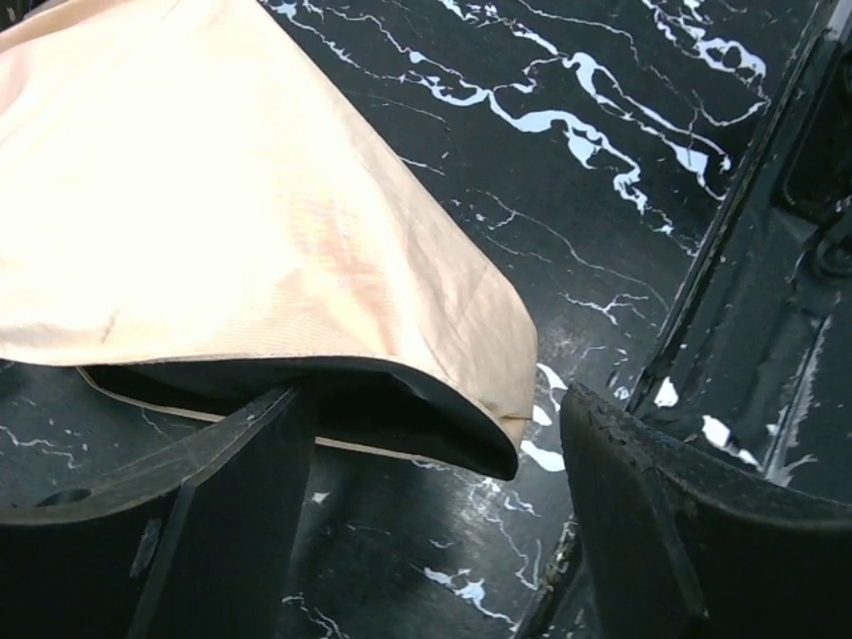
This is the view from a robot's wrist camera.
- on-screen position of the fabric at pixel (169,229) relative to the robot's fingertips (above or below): above
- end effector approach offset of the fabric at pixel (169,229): 3.3 centimetres
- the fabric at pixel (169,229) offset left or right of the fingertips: left 6.9 centimetres
